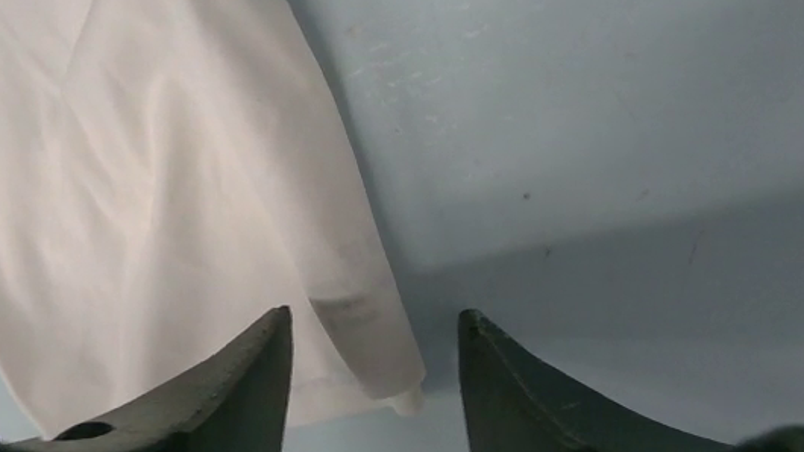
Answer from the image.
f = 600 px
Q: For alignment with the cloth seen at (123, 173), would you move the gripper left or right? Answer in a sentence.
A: Relative to the end effector, the cloth falls on the left.
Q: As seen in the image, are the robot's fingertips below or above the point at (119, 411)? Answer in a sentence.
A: The robot's fingertips appear above the point at (119, 411) in the image.
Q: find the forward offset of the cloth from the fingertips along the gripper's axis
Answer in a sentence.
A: The approach-axis offset between the TCP and the cloth is 49mm.
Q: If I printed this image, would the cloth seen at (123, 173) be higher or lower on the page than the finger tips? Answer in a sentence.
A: The cloth seen at (123, 173) is higher in the image.
